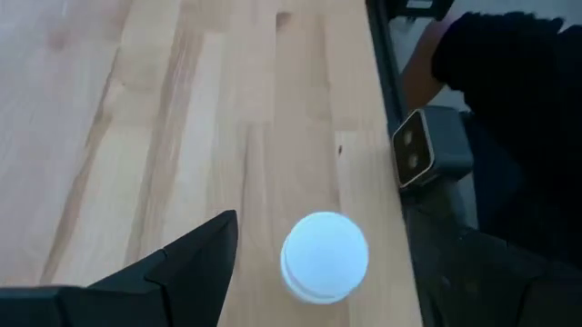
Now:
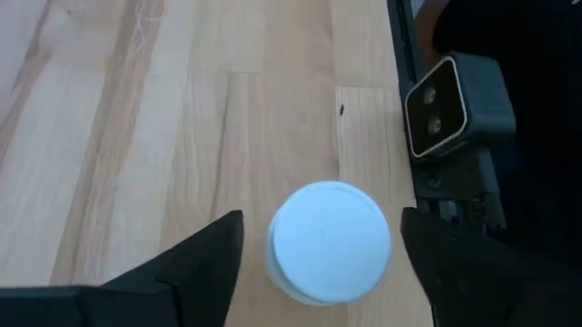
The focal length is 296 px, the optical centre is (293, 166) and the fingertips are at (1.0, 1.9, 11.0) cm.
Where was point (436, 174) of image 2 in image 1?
[419, 200]
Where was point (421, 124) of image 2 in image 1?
[403, 161]
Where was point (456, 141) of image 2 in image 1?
[428, 174]
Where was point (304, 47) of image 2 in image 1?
[307, 100]
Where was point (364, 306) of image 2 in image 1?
[361, 306]
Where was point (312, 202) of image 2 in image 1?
[311, 227]
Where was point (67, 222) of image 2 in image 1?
[127, 249]
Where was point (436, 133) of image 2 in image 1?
[414, 168]
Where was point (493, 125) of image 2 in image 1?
[454, 161]
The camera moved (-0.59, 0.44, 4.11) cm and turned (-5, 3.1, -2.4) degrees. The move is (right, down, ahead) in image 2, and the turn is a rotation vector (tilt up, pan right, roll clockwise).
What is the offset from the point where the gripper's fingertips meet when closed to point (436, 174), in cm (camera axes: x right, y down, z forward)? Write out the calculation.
Same point in image 1: (419, 200)
Lens distortion: small
Without the rotation = (419, 200) rotated by (5, -3.1, 2.4) degrees = (399, 178)
Parallax in x = 399 − 436 = -37 px
Pixels from centre = 399 − 293 = 106 px
Depth = (focal length × move right − pixels from centre × move ahead) ÷ parallax = (296 × (-0.59) − 106 × 4.11) ÷ (-37) = (-174.64 − 435.66) ÷ (-37) = -610.3 ÷ (-37) = 16.5 cm
Right of the camera = (x − centre x) × depth ÷ focal length = (436 − 293) × 16.5 ÷ 296 = 8.0 cm
Down from the camera = (y − centre y) × depth ÷ focal length = (174 − 166) × 16.5 ÷ 296 = 0.4 cm
Offset = (right, down, depth) − fingertips = (8.0, 0.4, 16.5) − (1.0, 1.9, 11.0) = (7.0, -1.5, 5.5) cm
Between the fingers? no
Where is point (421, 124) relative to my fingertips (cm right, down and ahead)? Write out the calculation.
Same point in image 1: (403, 161)
Lens distortion: small
Without the rotation = (403, 161) rotated by (5, -3.1, 2.4) degrees = (386, 140)
Parallax in x = 386 − 421 = -35 px
Pixels from centre = 386 − 293 = 93 px
Depth = (focal length × move right − pixels from centre × move ahead) ÷ parallax = (296 × (-0.59) − 93 × 4.11) ÷ (-35) = (-174.64 − 382.23) ÷ (-35) = -556.87 ÷ (-35) = 15.9 cm
Right of the camera = (x − centre x) × depth ÷ focal length = (421 − 293) × 15.9 ÷ 296 = 6.9 cm
Down from the camera = (y − centre y) × depth ÷ focal length = (124 − 166) × 15.9 ÷ 296 = -2.3 cm
Offset = (right, down, depth) − fingertips = (6.9, -2.3, 15.9) − (1.0, 1.9, 11.0) = (5.9, -4.2, 4.9) cm
Between the fingers? no
